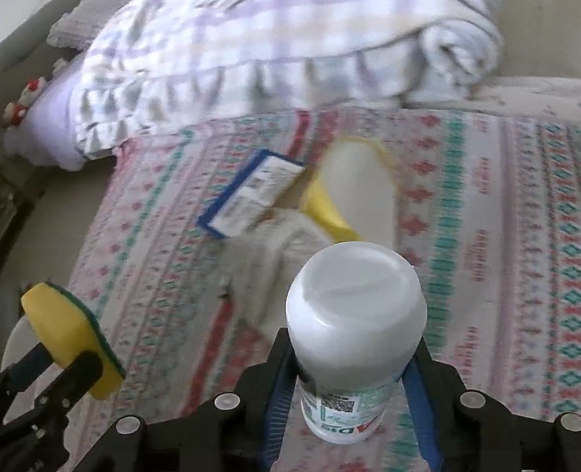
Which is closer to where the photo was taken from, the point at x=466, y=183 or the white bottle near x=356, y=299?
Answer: The white bottle near x=356, y=299.
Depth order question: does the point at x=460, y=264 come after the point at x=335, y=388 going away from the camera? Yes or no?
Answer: Yes.
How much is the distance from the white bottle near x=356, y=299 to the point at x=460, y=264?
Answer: 0.148 meters.
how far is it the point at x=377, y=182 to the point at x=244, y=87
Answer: 0.166 meters.
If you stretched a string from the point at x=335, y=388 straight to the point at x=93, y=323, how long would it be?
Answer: 0.154 meters.
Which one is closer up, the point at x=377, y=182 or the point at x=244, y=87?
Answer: The point at x=377, y=182.
